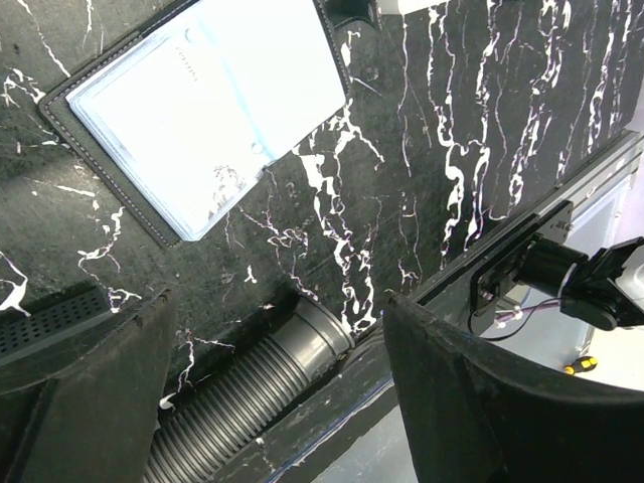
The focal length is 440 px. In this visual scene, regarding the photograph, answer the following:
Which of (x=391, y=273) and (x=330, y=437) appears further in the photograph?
(x=330, y=437)

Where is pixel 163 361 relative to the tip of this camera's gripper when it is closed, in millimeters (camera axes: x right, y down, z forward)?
(-34, 18, -17)

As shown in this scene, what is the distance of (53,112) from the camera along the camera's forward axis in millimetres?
183

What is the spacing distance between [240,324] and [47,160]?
17.0 cm

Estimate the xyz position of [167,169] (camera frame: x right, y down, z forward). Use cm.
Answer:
(-7.9, -3.7, 21.6)

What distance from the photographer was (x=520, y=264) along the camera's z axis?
1.809 ft

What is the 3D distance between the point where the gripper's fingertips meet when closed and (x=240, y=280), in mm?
154

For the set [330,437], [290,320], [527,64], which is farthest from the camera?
[330,437]

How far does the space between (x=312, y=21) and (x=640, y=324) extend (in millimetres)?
430

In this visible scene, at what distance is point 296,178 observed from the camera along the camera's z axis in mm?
293

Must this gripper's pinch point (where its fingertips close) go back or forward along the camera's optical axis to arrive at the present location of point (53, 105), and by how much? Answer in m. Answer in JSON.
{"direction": "forward", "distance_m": 0.036}

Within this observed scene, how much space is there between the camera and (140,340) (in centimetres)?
10.9

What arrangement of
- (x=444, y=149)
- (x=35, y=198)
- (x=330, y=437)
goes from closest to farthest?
(x=35, y=198)
(x=444, y=149)
(x=330, y=437)

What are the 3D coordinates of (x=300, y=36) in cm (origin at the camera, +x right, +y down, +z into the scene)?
(-1.2, -11.4, 24.2)

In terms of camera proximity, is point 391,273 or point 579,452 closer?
point 579,452

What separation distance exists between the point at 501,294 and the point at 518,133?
207 mm

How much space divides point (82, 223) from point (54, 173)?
29 millimetres

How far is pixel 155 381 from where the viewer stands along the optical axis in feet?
0.402

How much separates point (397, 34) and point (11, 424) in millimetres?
311

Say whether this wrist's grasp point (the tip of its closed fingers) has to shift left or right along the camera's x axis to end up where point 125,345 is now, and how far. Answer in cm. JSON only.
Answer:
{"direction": "left", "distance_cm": 3.1}

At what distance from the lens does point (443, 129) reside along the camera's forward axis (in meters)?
0.375

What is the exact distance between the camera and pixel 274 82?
24.3cm

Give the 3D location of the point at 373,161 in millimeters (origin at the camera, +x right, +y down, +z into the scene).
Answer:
(39, -61, 336)

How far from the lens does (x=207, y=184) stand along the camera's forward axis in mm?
234

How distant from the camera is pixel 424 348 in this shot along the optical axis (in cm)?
10.9

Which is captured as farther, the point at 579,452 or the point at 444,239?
the point at 444,239

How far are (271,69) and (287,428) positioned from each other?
0.316m
